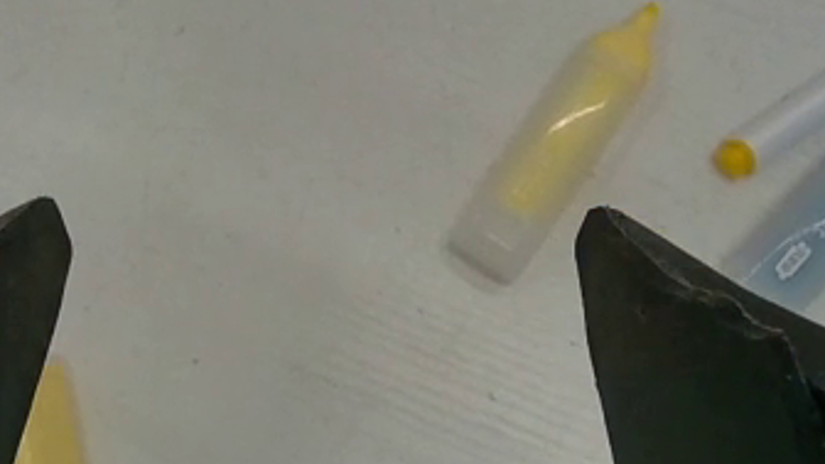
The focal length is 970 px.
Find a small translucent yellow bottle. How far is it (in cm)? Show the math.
Location: (563, 136)
Edge pixels: (532, 113), (598, 159)
Apparent span = √((598 - 532)² + (159 - 113)²) = 80 px
True span ≈ 2.5 cm
Depth = focal length × true span / apparent span = 970 × 2.5 / 80 = 30.3 cm
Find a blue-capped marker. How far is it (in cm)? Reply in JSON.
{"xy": [818, 227], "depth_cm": 27.6}
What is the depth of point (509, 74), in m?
0.31
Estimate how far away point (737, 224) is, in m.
0.29
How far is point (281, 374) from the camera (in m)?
0.28
